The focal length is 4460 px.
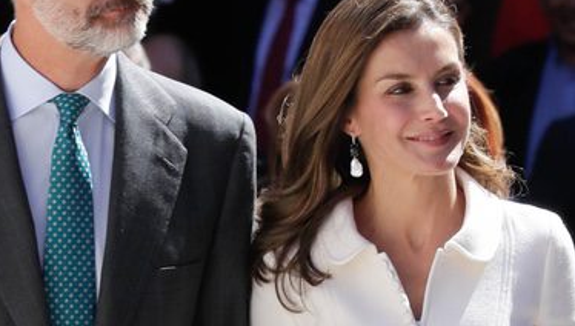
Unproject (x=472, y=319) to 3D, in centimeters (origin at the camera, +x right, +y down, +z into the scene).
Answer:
(34, 29, 818)

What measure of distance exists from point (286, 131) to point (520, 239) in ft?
1.92

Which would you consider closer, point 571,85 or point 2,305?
point 2,305

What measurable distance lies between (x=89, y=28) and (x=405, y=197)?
0.90 m

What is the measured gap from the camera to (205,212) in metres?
8.08

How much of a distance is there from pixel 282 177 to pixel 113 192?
908 millimetres

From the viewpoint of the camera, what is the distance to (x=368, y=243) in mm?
8323

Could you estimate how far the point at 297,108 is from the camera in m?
8.64

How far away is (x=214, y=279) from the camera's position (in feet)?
26.5

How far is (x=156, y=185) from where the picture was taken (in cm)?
794

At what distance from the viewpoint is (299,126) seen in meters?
8.60

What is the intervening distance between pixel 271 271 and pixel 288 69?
25.1 feet

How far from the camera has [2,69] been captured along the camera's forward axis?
814 cm

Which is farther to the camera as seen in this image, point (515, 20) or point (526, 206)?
point (515, 20)

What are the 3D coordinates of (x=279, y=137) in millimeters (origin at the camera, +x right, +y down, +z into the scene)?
(-19, -58, 10242)

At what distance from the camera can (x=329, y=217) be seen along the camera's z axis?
8486 mm

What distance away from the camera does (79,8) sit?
786 centimetres

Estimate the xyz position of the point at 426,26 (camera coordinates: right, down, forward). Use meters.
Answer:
(0.26, -0.25, 8.31)

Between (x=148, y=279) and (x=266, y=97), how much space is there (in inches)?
319

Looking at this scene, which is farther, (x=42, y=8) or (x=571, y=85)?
(x=571, y=85)

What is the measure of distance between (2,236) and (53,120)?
373mm
